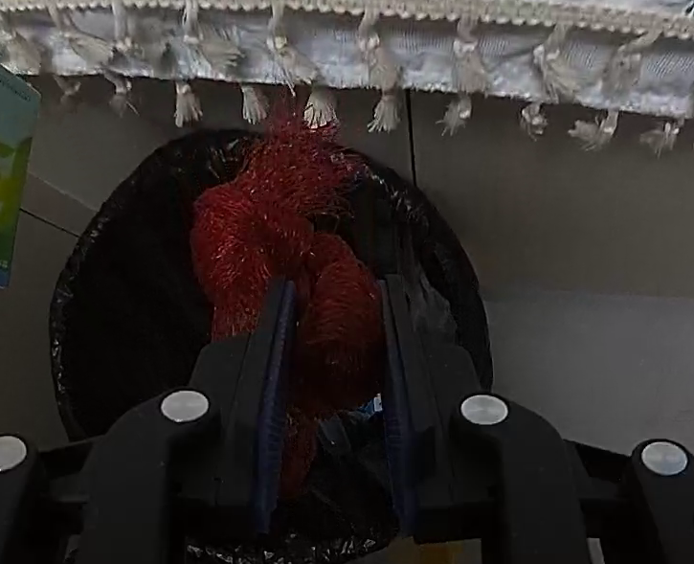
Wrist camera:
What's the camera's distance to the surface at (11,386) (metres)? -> 0.632
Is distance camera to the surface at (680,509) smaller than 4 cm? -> No
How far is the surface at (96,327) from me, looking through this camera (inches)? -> 15.4
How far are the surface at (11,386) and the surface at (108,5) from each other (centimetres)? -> 60.1
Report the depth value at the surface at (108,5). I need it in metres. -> 0.181
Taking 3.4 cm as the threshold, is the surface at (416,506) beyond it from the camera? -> Yes
